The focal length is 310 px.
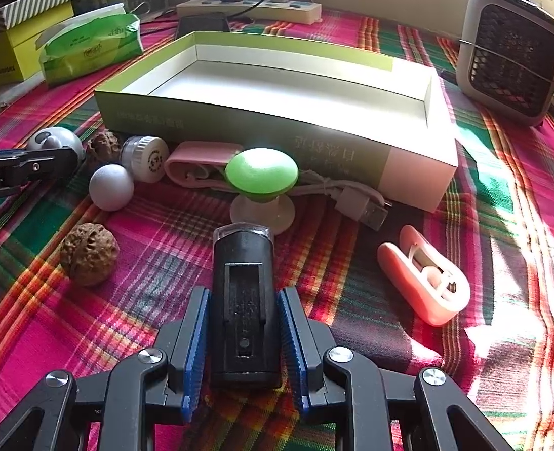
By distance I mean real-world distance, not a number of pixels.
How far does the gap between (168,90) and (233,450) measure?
0.272 m

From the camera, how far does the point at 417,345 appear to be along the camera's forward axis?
0.389 ft

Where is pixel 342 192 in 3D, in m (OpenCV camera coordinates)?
(0.034, -0.017, 0.160)

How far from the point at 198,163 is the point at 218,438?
0.132 meters

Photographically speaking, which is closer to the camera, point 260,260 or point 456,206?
point 260,260

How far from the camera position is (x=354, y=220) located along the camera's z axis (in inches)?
6.40

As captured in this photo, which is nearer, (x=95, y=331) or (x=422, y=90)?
(x=95, y=331)

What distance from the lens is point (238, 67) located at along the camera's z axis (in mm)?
281

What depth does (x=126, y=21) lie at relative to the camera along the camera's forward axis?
0.305 m

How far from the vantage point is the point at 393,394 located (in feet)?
0.229

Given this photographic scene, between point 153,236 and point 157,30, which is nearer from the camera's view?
point 153,236

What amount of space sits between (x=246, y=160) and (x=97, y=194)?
0.083m

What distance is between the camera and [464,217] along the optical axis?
0.166 metres

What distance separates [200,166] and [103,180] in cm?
5.4

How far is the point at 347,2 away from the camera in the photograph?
493 mm

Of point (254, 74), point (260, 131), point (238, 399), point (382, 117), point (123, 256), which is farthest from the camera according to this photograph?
point (254, 74)

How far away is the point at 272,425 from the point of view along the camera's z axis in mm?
99

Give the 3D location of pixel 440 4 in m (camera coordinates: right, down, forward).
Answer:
(0.330, -0.412, 0.424)

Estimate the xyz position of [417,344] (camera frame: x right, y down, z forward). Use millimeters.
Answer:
(62, 51, 119)

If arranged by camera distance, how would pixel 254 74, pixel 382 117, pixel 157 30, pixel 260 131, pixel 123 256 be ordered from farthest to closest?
pixel 157 30 > pixel 254 74 > pixel 382 117 > pixel 260 131 > pixel 123 256

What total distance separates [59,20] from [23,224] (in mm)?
440

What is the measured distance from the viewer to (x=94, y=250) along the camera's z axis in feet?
0.405

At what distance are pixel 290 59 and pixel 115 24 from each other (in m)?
0.241
